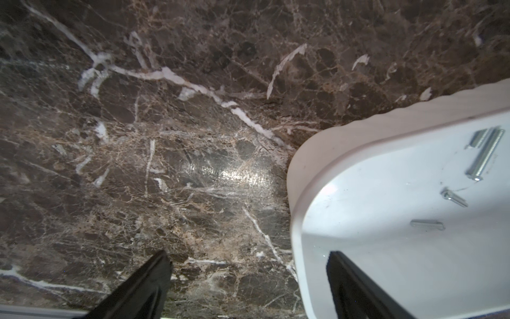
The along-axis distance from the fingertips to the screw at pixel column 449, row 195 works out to 8 centimeters.
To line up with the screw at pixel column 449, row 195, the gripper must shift right.
